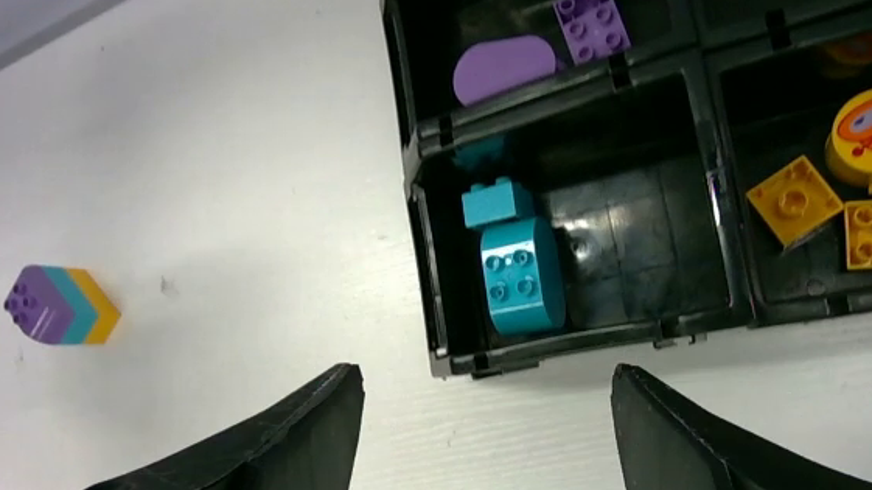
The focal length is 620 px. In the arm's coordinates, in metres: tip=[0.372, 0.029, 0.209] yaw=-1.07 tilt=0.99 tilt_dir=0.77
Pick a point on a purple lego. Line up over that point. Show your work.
Purple lego: pixel (588, 13)
Going straight down, the gripper lands at: (631, 356)
Error right in the image ~ -0.014 m
Error up in the image ~ 0.189 m
Image right, in the arm's axes = (cos(yaw), sin(yaw)) = (cos(-1.07), sin(-1.07)) = (0.480, -0.877)
Image up, in the arm's axes = (-sin(yaw), cos(yaw)) = (0.877, 0.480)
Move = error right * image right + error up * image up = -0.014 * (0.480, -0.877) + 0.189 * (0.877, 0.480) = (0.159, 0.103) m
New position = tip + move = (0.372, 0.029) + (0.159, 0.103) = (0.531, 0.132) m
Length of the move = sqrt(0.159**2 + 0.103**2) = 0.189 m
Already lined up (within 0.02 m)? 0.189 >= 0.02, so no
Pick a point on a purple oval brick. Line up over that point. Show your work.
Purple oval brick: pixel (495, 67)
Going straight down, the gripper lands at: (631, 356)
Error right in the image ~ -0.065 m
Error up in the image ~ 0.162 m
Image right, in the arm's axes = (cos(yaw), sin(yaw)) = (cos(-1.07), sin(-1.07)) = (0.480, -0.877)
Image up, in the arm's axes = (-sin(yaw), cos(yaw)) = (0.877, 0.480)
Move = error right * image right + error up * image up = -0.065 * (0.480, -0.877) + 0.162 * (0.877, 0.480) = (0.111, 0.135) m
New position = tip + move = (0.372, 0.029) + (0.111, 0.135) = (0.483, 0.164) m
Length of the move = sqrt(0.111**2 + 0.135**2) = 0.175 m
Already lined up (within 0.02 m)? 0.175 >= 0.02, so no
